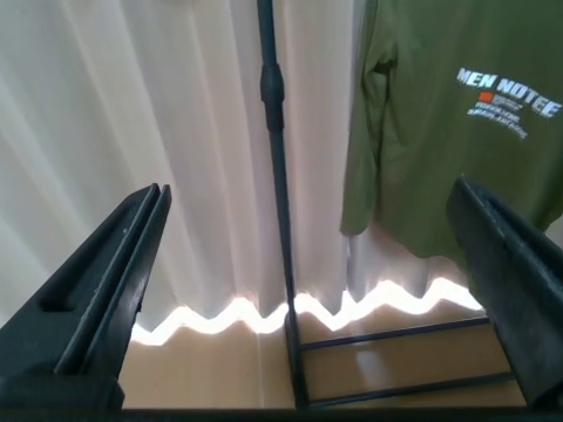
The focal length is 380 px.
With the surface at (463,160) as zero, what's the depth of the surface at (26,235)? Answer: around 289 mm
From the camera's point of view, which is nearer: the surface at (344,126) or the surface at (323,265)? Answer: the surface at (344,126)
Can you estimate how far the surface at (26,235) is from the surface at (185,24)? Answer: around 660 mm
